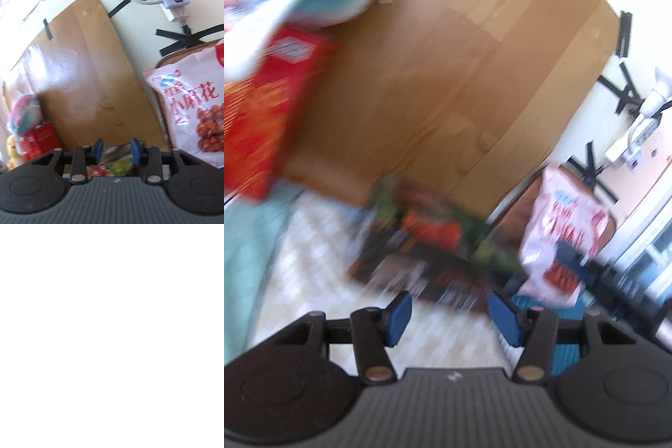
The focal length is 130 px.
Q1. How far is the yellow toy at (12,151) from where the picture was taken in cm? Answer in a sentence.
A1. It's roughly 44cm from the lens.

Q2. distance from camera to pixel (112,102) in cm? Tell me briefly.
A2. Looks like 32cm.

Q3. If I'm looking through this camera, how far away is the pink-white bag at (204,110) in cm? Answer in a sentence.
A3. Its depth is about 16cm.

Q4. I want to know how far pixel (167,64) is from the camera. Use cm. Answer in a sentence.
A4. Pixel (167,64) sits about 25cm away.

